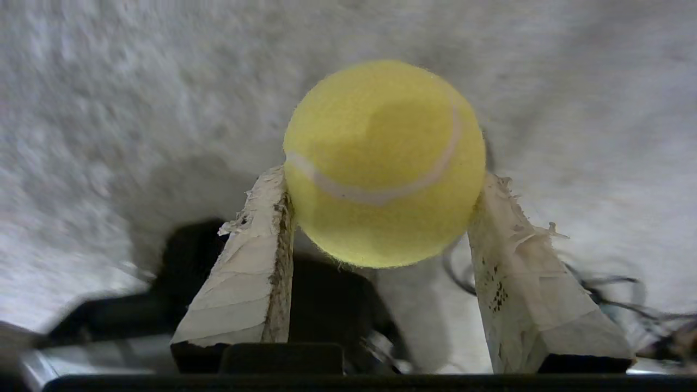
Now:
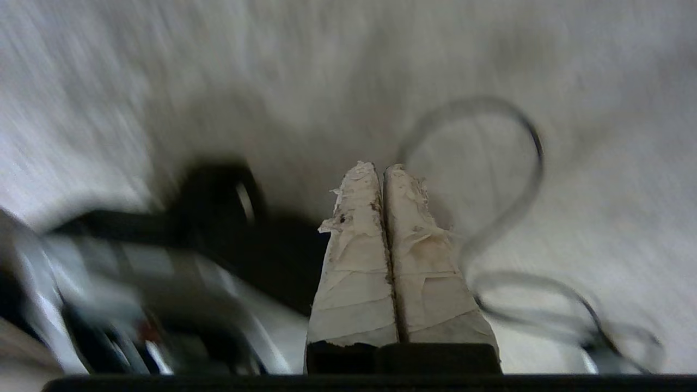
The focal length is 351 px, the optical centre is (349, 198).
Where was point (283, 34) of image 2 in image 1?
[223, 98]
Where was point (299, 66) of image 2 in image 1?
[246, 122]
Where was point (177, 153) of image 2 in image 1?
[155, 226]
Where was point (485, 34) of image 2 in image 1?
[406, 55]
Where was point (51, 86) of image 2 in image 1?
[15, 195]
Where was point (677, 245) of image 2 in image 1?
[628, 193]
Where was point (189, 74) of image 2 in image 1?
[146, 153]
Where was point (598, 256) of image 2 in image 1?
[564, 221]
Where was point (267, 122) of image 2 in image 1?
[231, 178]
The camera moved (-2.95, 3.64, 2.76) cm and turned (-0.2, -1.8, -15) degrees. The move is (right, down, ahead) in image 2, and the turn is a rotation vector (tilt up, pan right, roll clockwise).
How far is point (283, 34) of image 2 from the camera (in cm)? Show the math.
Same point in image 1: (223, 98)
Lens distortion: small
Corrected for the turn = (223, 98) rotated by (0.2, 1.8, 15) degrees = (265, 70)
Disparity in y = 70 - 34 = 36 px
Pixels from centre = 70 - 198 = -128 px
Depth = (focal length × move down - pixels from centre × move ahead) / disparity = (351 × 3.64 - (-128) × 2.76) / 36 = (1277.64 - (-353.28)) / 36 = 1630.92 / 36 = 45.3 cm
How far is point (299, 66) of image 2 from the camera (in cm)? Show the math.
Same point in image 1: (246, 122)
Lens distortion: small
Corrected for the turn = (246, 122) rotated by (0.2, 1.8, 15) degrees = (281, 99)
Disparity in y = 99 - 66 = 33 px
Pixels from centre = 99 - 198 = -99 px
Depth = (focal length × move down - pixels from centre × move ahead) / disparity = (351 × 3.64 - (-99) × 2.76) / 33 = (1277.64 - (-273.24)) / 33 = 1550.88 / 33 = 47.0 cm
